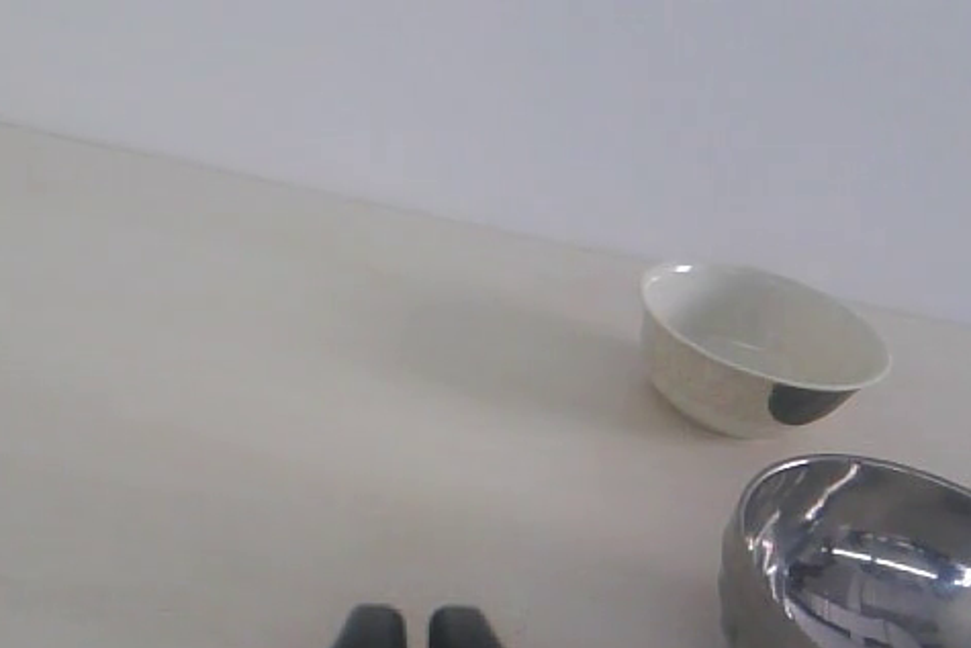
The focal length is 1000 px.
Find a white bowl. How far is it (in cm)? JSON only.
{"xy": [763, 352], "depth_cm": 54.1}
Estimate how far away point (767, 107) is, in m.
0.607
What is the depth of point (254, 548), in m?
0.379
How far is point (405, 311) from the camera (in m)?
0.549
